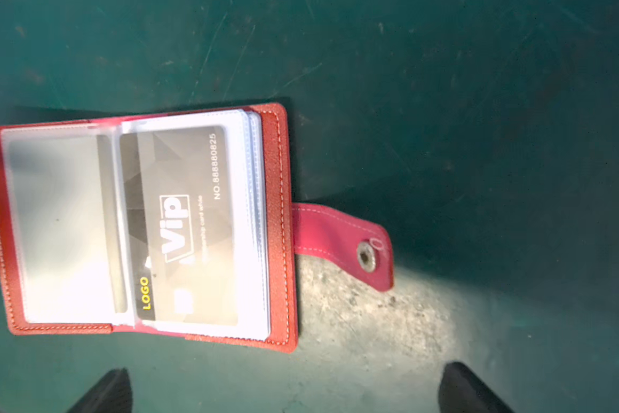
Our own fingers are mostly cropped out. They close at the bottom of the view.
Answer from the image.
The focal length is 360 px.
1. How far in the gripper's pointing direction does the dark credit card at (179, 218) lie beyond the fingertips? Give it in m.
Roughly 0.086 metres
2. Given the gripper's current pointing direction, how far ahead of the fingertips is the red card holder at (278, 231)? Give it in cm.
Roughly 7.4 centimetres
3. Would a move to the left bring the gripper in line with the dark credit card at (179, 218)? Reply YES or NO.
YES
